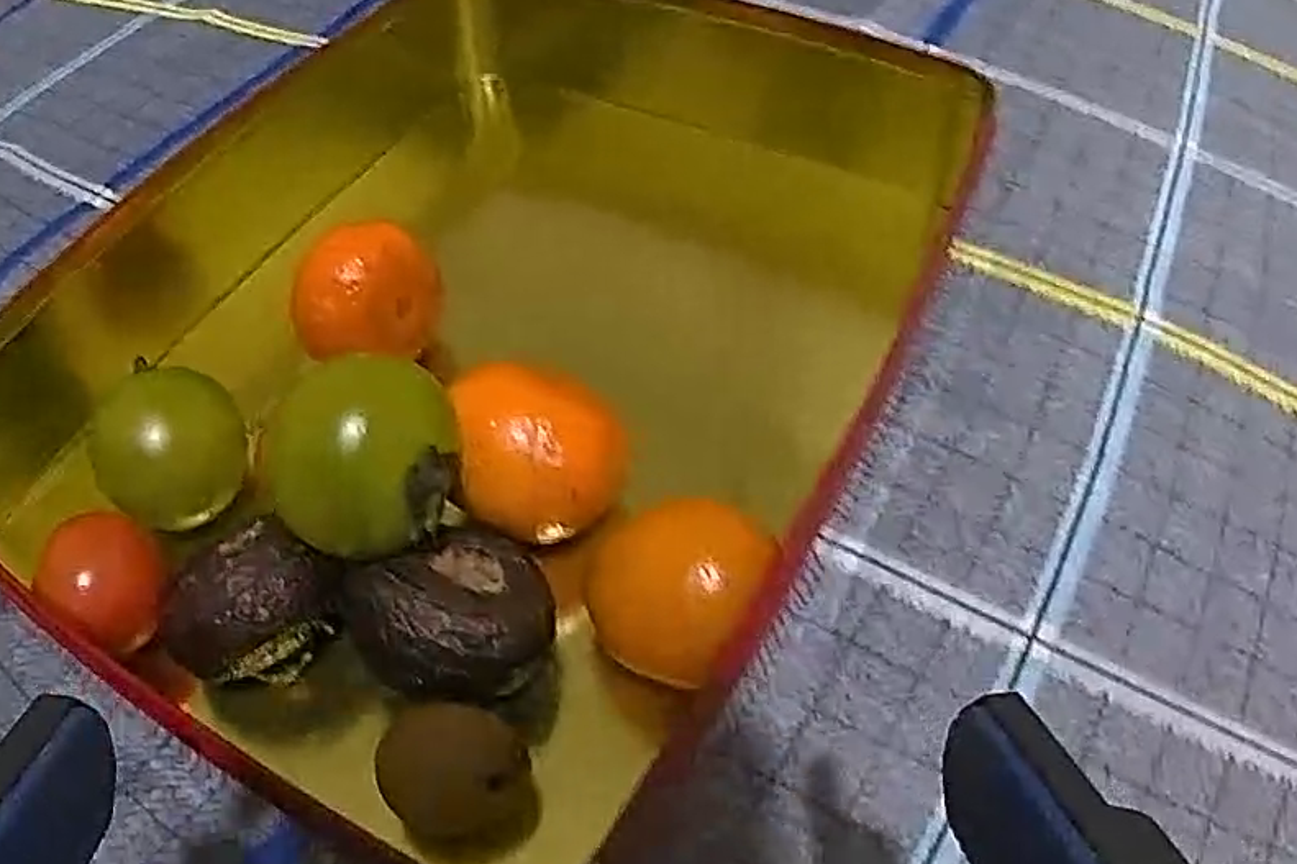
Which way should the wrist shift in the image, right or left, to go from hovering above the tangerine at (678, 574) to hovering above the green tomato at (358, 441)? Answer: Left
To put the red tomato at (104, 568) dead centre, is aiming the camera a bit more to the left the correct fix? Answer: Yes
From the camera's view, which side of the red tomato at (104, 568) should I push, left or right, to slide it away from the green tomato at (358, 441)? Answer: Right
